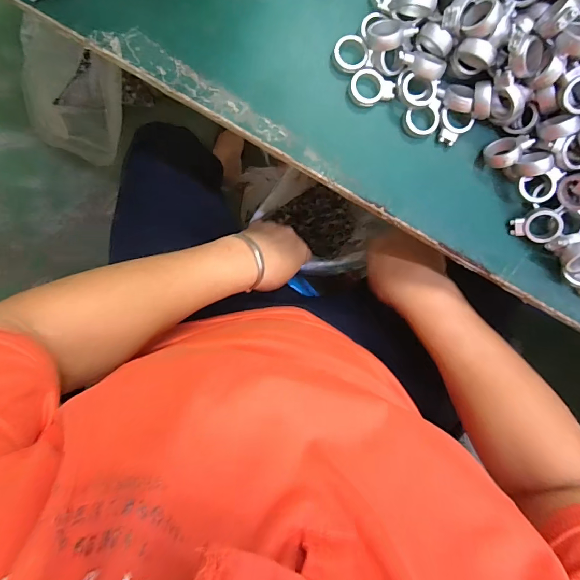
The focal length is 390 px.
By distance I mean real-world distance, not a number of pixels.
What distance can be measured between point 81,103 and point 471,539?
3.252 ft

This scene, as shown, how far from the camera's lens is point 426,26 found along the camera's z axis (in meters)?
0.244

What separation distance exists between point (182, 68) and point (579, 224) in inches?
12.76

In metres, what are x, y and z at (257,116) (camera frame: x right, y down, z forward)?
(-0.024, -0.129, 0.271)

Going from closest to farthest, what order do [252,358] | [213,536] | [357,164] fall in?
[213,536]
[252,358]
[357,164]

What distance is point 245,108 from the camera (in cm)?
26.9

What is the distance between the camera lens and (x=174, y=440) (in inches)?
6.84

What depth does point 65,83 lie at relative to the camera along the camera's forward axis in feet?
2.660

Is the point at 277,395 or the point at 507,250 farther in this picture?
the point at 507,250

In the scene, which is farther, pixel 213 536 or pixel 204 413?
pixel 204 413

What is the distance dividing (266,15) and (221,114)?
0.082 meters

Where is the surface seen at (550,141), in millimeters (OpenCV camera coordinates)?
(185, -106, 256)

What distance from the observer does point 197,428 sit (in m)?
0.183

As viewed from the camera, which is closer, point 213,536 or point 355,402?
point 213,536

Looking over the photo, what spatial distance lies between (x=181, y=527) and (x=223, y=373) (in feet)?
0.257

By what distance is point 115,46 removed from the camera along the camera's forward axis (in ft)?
0.834

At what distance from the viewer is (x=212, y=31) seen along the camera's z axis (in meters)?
0.260

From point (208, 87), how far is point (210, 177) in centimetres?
43.5

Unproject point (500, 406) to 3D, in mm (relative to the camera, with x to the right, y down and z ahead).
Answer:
(162, 86, 311)

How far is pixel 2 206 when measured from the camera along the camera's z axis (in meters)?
0.975

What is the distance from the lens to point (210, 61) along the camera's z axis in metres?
0.262

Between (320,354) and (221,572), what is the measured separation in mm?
179

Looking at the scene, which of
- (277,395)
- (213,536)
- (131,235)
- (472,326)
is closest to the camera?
(213,536)
